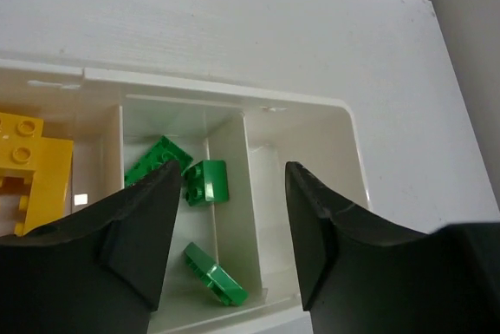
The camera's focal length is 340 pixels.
For the green brick seen at (165, 151) to line up with the gripper, a person would need to move it in this view to the right.
The move from the green brick seen at (165, 151) to the green lego seen at (230, 292) in camera left/right, up/down and forward/back is 2.1 in to the right, 3.3 in down and 2.1 in back.
